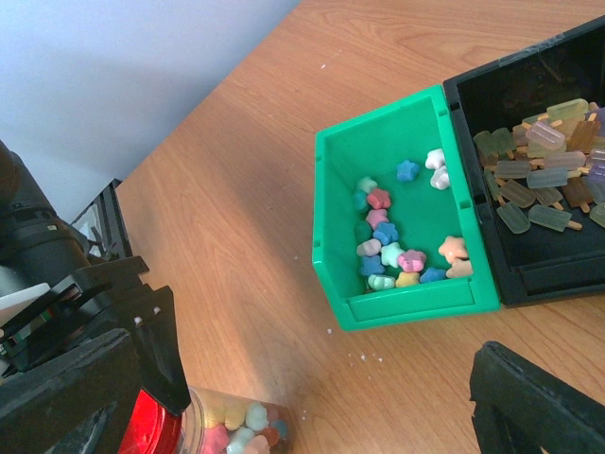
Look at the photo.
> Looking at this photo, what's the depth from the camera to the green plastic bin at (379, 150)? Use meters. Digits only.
0.363
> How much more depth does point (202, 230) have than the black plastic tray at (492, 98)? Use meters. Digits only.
0.210
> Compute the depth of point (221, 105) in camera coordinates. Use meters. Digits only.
0.668
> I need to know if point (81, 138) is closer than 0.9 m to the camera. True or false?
true
